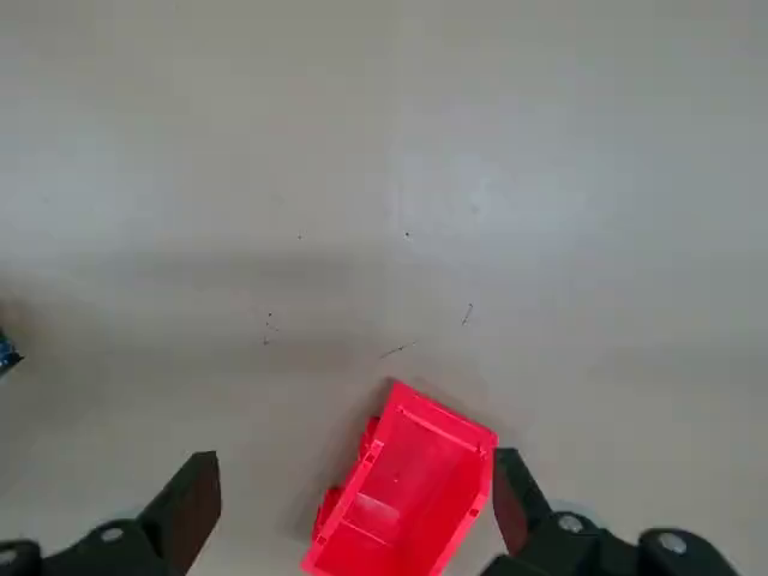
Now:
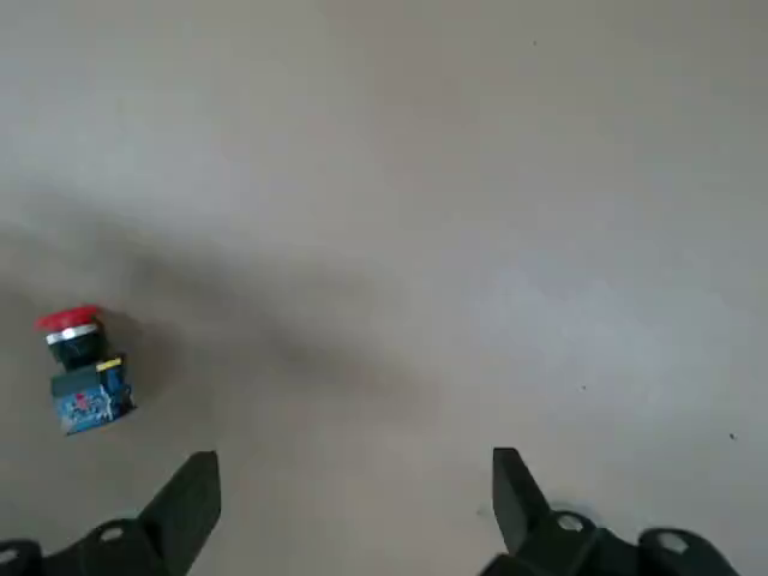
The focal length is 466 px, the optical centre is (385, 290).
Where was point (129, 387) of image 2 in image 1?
[11, 345]
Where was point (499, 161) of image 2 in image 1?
[185, 101]
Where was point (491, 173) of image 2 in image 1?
[183, 112]
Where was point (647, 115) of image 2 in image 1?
[272, 31]
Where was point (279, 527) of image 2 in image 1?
[145, 394]
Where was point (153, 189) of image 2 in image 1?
out of view
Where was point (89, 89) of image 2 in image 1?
out of view
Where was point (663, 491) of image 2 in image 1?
[375, 285]
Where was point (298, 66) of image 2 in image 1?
[22, 82]
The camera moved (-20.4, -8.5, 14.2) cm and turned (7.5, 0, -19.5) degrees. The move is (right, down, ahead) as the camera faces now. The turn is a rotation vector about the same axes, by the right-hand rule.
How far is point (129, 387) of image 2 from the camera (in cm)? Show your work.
Match in image 1: (11, 345)
Lens distortion: small
Without the rotation = (11, 345) rotated by (-7.5, 0, 19.5) degrees = (2, 276)
Disparity in x = 2 − 129 = -127 px
Pixels from centre = 2 − 385 = -383 px
Depth = (focal length × move right − pixels from centre × move ahead) ÷ disparity = (466 × (-20.4) − (-383) × 14.2) ÷ (-127) = (-9506.4 − (-5438.6)) ÷ (-127) = -4067.8 ÷ (-127) = 32.0 cm
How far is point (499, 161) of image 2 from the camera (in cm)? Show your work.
Match in image 1: (185, 101)
Lens distortion: small
Without the rotation = (185, 101) rotated by (-7.5, 0, 19.5) degrees = (256, 116)
Disparity in x = 256 − 499 = -243 px
Pixels from centre = 256 − 385 = -129 px
Depth = (focal length × move right − pixels from centre × move ahead) ÷ disparity = (466 × (-20.4) − (-129) × 14.2) ÷ (-243) = (-9506.4 − (-1831.8)) ÷ (-243) = -7674.6 ÷ (-243) = 31.6 cm
